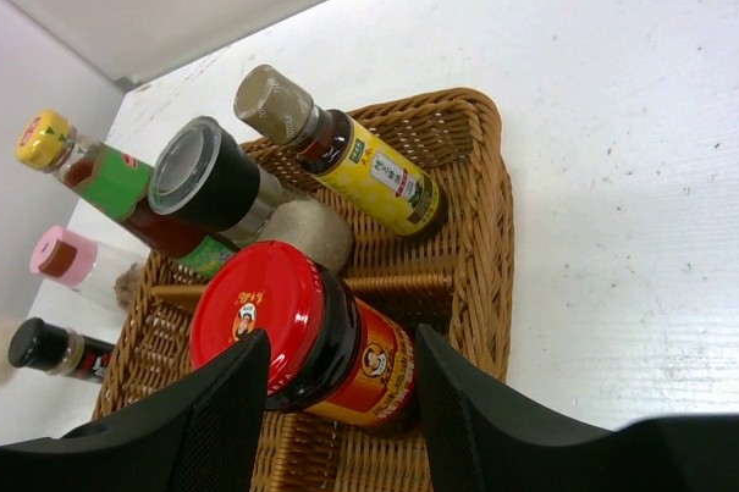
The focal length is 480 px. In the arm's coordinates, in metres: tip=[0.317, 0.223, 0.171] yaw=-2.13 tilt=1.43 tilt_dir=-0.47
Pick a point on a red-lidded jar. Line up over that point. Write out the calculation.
Red-lidded jar: pixel (276, 326)
Going straight down, the gripper lands at: (500, 430)
Gap right in the picture ~ -0.033 m
Gap up in the picture ~ 0.015 m
Picture right, in the arm's axes = (cos(yaw), sin(yaw)) = (cos(-2.13), sin(-2.13)) = (-0.531, -0.848)
Picture up, in the arm's axes = (-sin(yaw), cos(yaw)) = (0.848, -0.531)
Move = gap right * picture right + gap up * picture up = -0.033 * (-0.531, -0.848) + 0.015 * (0.848, -0.531) = (0.030, 0.020) m
Goal = tip + move = (0.317, 0.223) + (0.030, 0.020) = (0.347, 0.243) m
Distance to move = sqrt(0.030**2 + 0.020**2) = 0.036 m
Lined up before the move (within 0.02 m)? 0.036 >= 0.02, so no
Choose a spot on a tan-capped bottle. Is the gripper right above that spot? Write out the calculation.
Tan-capped bottle: pixel (356, 149)
Going straight down, the gripper lands at: (500, 430)
Gap right in the picture ~ -0.018 m
Gap up in the picture ~ 0.122 m
Picture right, in the arm's axes = (cos(yaw), sin(yaw)) = (cos(-2.13), sin(-2.13)) = (-0.531, -0.848)
Picture up, in the arm's axes = (-sin(yaw), cos(yaw)) = (0.848, -0.531)
Move = gap right * picture right + gap up * picture up = -0.018 * (-0.531, -0.848) + 0.122 * (0.848, -0.531) = (0.113, -0.050) m
Goal = tip + move = (0.317, 0.223) + (0.113, -0.050) = (0.430, 0.173) m
Distance to move = sqrt(0.113**2 + (-0.050)**2) = 0.124 m
Lined up (within 0.02 m)? 0.124 >= 0.02, so no
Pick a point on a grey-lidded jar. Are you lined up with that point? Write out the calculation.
Grey-lidded jar: pixel (210, 175)
Going straight down, the gripper lands at: (500, 430)
Gap right in the picture ~ -0.090 m
Gap up in the picture ~ 0.117 m
Picture right, in the arm's axes = (cos(yaw), sin(yaw)) = (cos(-2.13), sin(-2.13)) = (-0.531, -0.848)
Picture up, in the arm's axes = (-sin(yaw), cos(yaw)) = (0.848, -0.531)
Move = gap right * picture right + gap up * picture up = -0.090 * (-0.531, -0.848) + 0.117 * (0.848, -0.531) = (0.147, 0.014) m
Goal = tip + move = (0.317, 0.223) + (0.147, 0.014) = (0.464, 0.237) m
Distance to move = sqrt(0.147**2 + 0.014**2) = 0.148 m
Lined up (within 0.02 m)? 0.148 >= 0.02, so no
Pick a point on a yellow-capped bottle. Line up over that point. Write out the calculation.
Yellow-capped bottle: pixel (88, 161)
Going straight down, the gripper lands at: (500, 430)
Gap right in the picture ~ -0.154 m
Gap up in the picture ~ 0.133 m
Picture right, in the arm's axes = (cos(yaw), sin(yaw)) = (cos(-2.13), sin(-2.13)) = (-0.531, -0.848)
Picture up, in the arm's axes = (-sin(yaw), cos(yaw)) = (0.848, -0.531)
Move = gap right * picture right + gap up * picture up = -0.154 * (-0.531, -0.848) + 0.133 * (0.848, -0.531) = (0.195, 0.060) m
Goal = tip + move = (0.317, 0.223) + (0.195, 0.060) = (0.512, 0.283) m
Distance to move = sqrt(0.195**2 + 0.060**2) = 0.204 m
Lined up before the move (within 0.02 m)? 0.204 >= 0.02, so no
